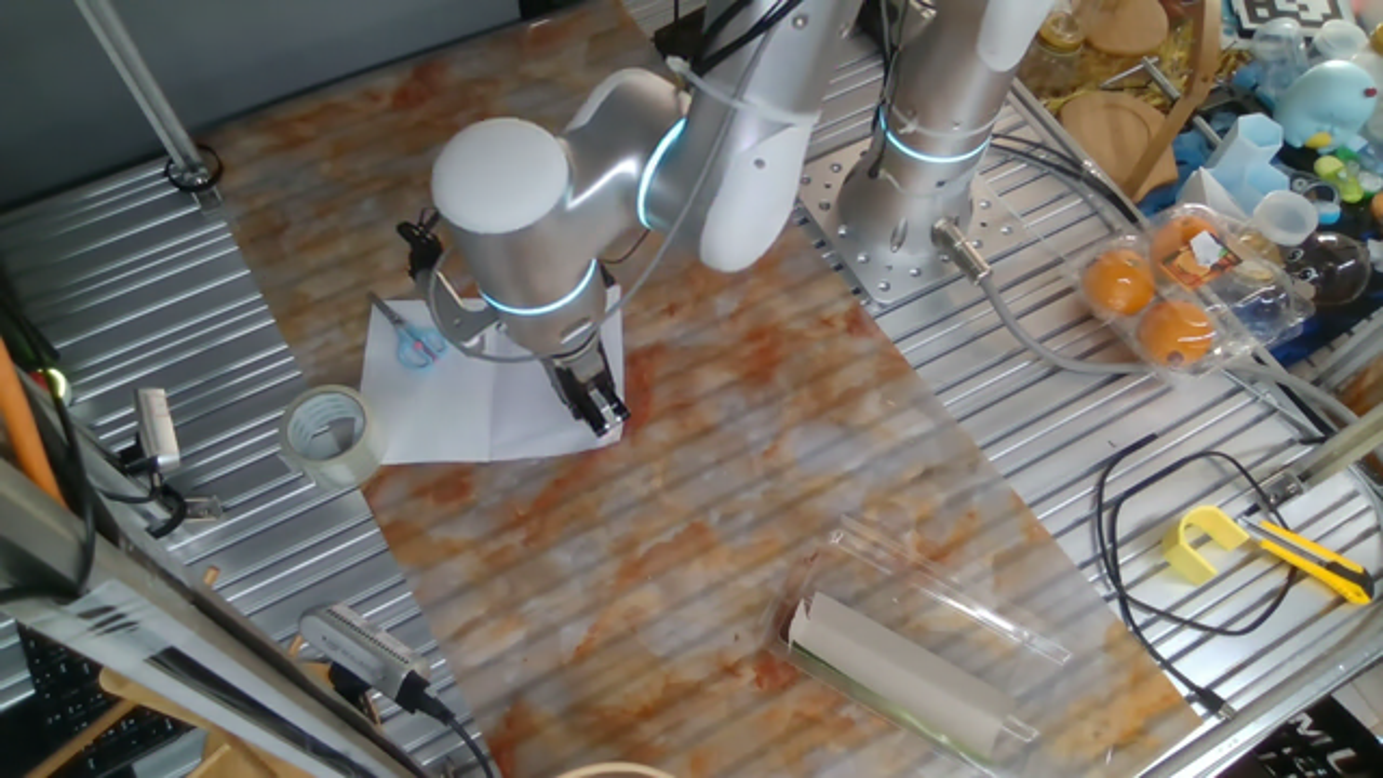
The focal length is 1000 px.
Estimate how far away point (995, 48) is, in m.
0.936
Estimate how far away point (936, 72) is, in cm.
98.7
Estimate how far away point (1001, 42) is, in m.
0.926
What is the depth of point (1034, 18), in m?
0.922
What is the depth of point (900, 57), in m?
1.032
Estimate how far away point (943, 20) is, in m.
0.944
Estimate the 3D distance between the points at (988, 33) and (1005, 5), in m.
0.040
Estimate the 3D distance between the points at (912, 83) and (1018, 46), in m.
0.109
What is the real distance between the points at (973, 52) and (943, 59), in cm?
3.3
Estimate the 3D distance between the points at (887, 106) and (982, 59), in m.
0.146
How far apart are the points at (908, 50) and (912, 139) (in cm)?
9.6
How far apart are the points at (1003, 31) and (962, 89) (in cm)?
8.8
